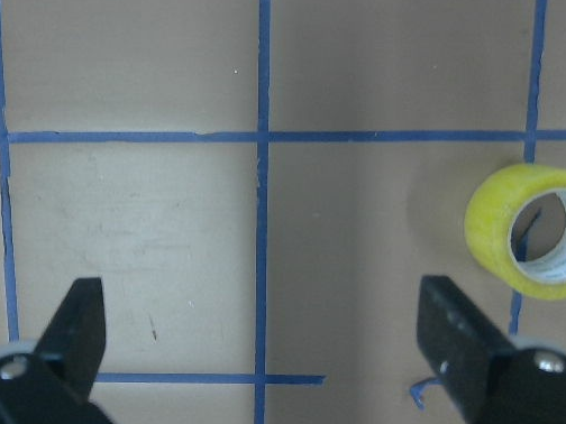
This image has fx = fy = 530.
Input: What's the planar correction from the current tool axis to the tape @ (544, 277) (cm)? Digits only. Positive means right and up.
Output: 25.7, -11.7
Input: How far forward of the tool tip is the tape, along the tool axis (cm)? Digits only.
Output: 27.6
